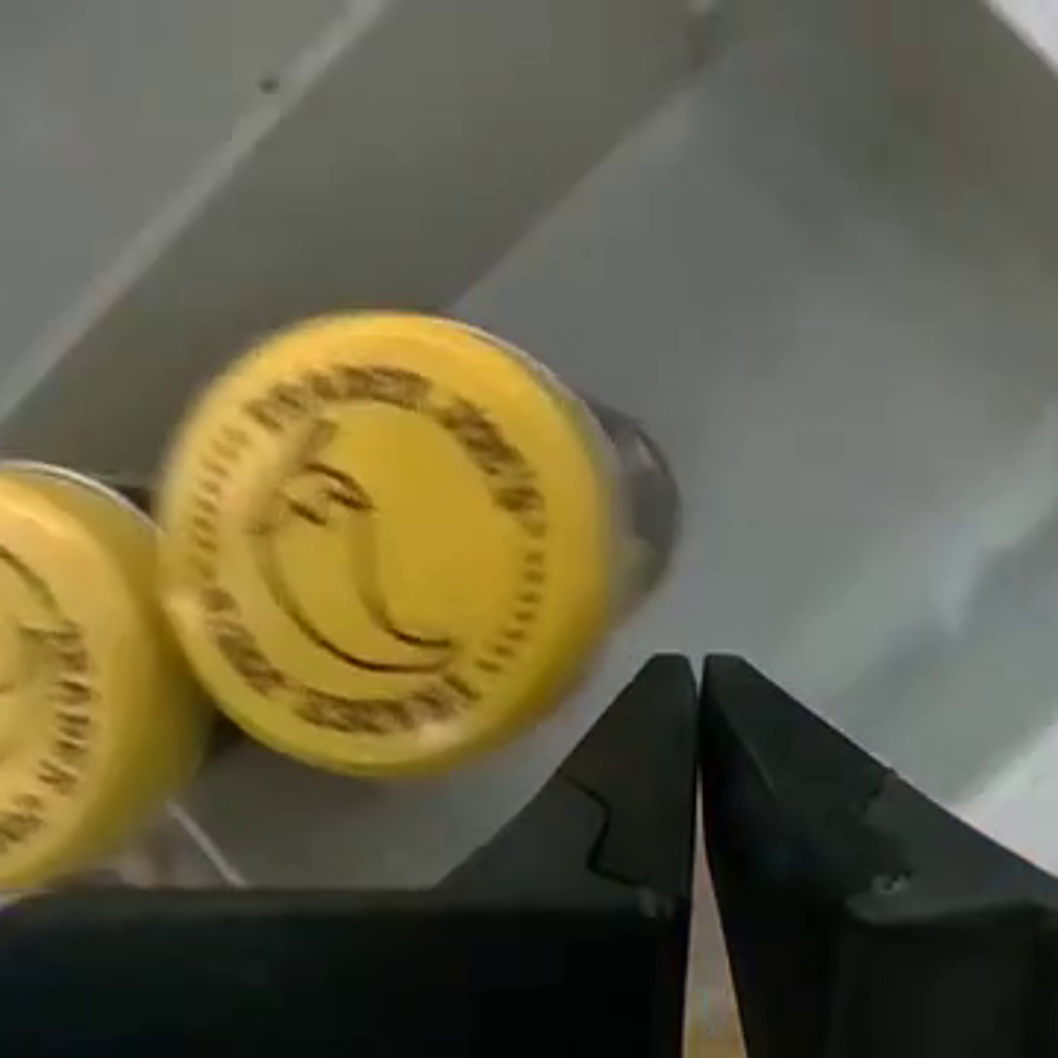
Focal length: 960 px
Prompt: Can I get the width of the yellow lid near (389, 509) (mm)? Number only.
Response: 47

